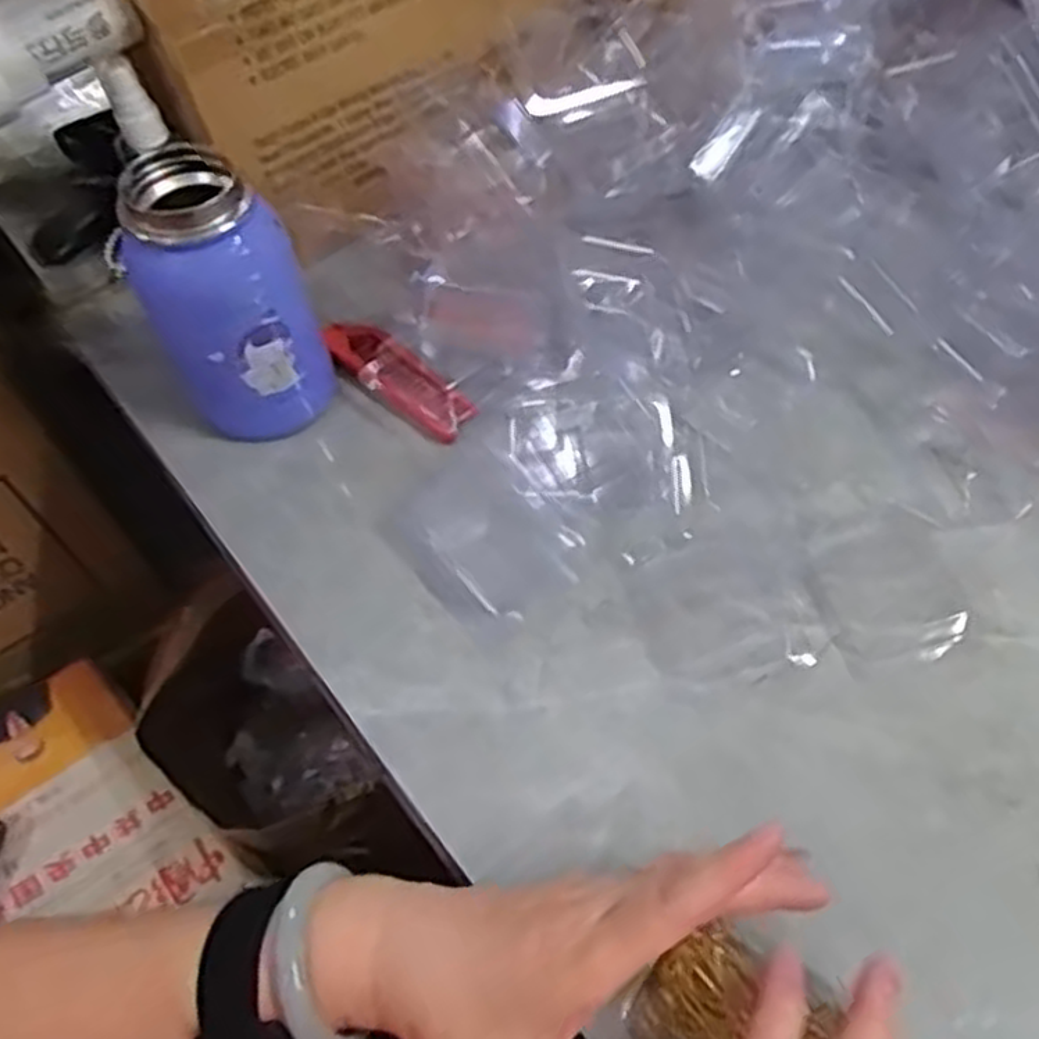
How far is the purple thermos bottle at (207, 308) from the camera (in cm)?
46.9
